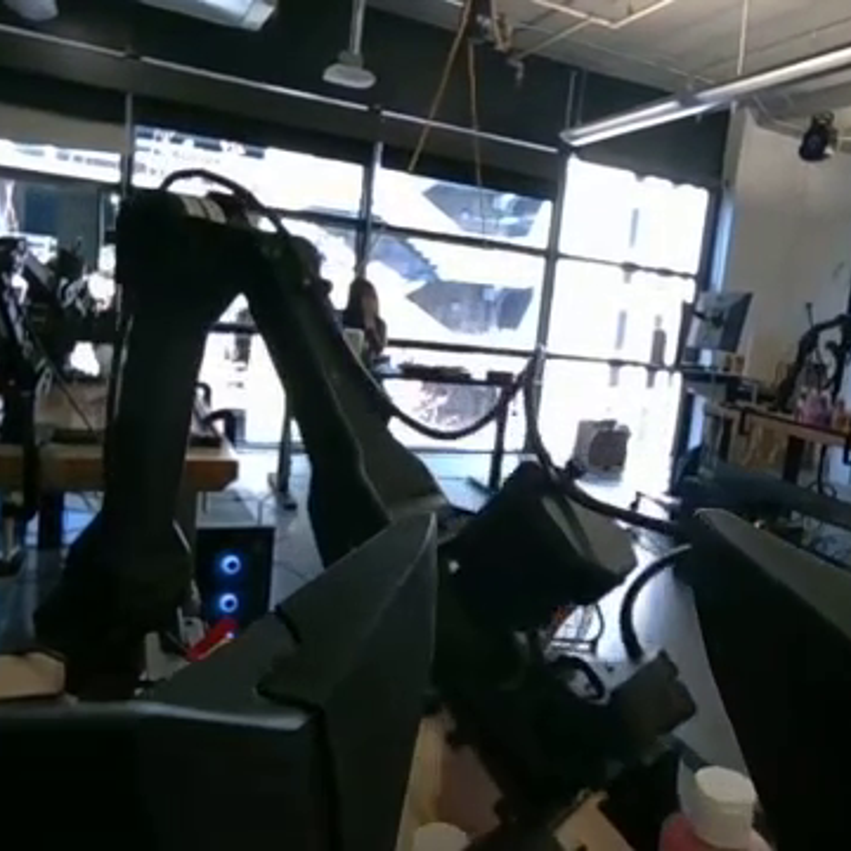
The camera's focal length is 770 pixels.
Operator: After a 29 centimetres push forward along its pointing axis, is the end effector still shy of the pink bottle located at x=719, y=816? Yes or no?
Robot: no
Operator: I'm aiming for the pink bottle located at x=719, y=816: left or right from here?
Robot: right
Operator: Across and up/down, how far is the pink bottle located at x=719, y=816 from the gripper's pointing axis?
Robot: 8.1 centimetres to the right, then 22.4 centimetres down
